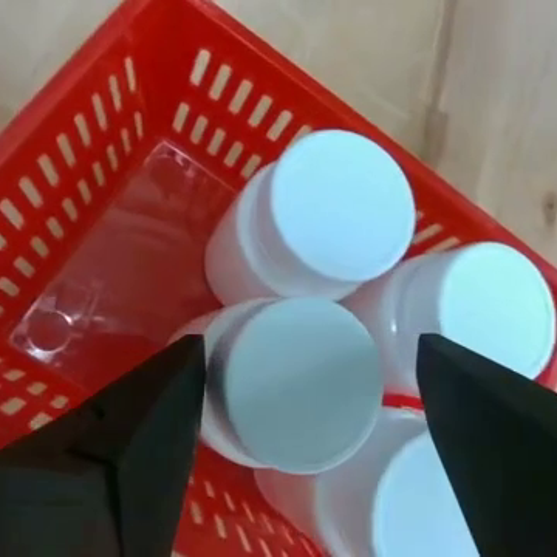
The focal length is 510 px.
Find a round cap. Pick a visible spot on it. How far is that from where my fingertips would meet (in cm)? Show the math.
Where the fingertips would meet: pixel (324, 362), depth ≈ 10.9 cm
Round cap: pixel (342, 206), depth ≈ 11.4 cm
Ahead = object depth - fingertip depth = 11.4 - 10.9 = 0.5 cm
Right of the fingertips ≈ 0.5 cm
Down from the fingertips ≈ -3.4 cm
Distance = sqrt(ahead^2 + right^2 + down^2) = sqrt(0.5^2 + 0.5^2 + (-3.4)^2) = 3.5 cm
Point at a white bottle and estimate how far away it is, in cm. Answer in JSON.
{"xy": [314, 229], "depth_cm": 11.1}
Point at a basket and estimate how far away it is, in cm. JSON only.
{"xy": [39, 283], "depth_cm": 14.8}
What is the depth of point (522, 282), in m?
0.12
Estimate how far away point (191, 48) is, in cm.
12.8
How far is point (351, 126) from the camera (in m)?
0.13
